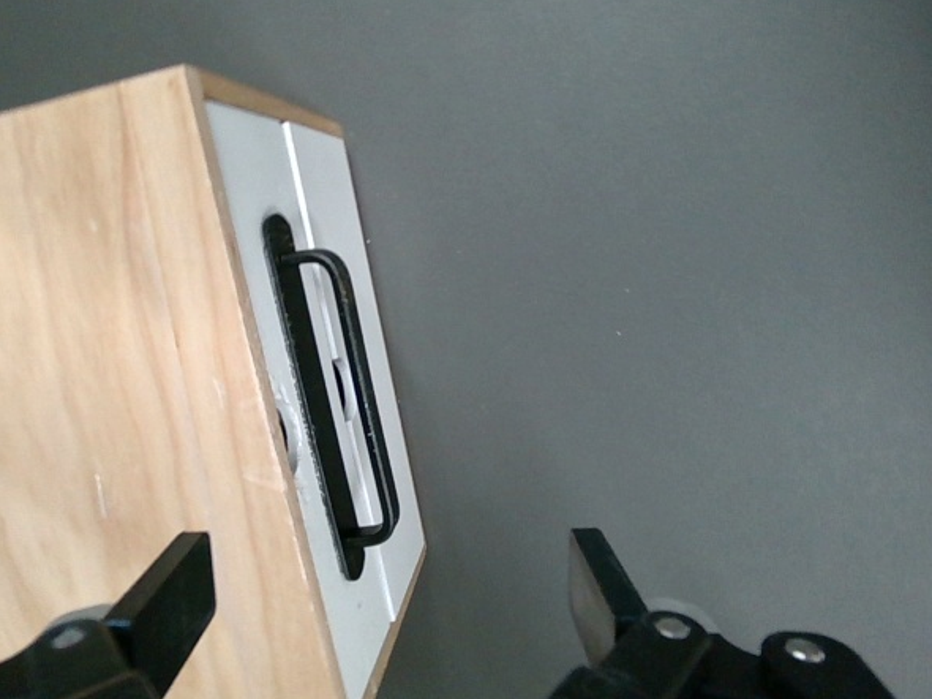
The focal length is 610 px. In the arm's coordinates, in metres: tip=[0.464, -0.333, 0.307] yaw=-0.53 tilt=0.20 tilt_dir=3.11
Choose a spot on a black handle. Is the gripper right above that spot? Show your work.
Black handle: at (288, 260)
Spot straight below the gripper: (491, 344)
Offset right in the image ~ -0.088 m
Offset up in the image ~ 0.075 m
Image right, in the arm's axes = (cos(yaw), sin(yaw)) = (cos(-0.53), sin(-0.53)) = (0.863, -0.506)
Image up, in the arm's axes = (-sin(yaw), cos(yaw)) = (0.506, 0.863)
Move = offset right * image right + offset up * image up = -0.088 * (0.863, -0.506) + 0.075 * (0.506, 0.863) = (-0.038, 0.109) m
Target = tip + move = (0.464, -0.333) + (-0.038, 0.109) = (0.426, -0.224) m
Distance to move = sqrt((-0.038)**2 + 0.109**2) = 0.115 m
Lined up (within 0.02 m)? 0.115 >= 0.02, so no
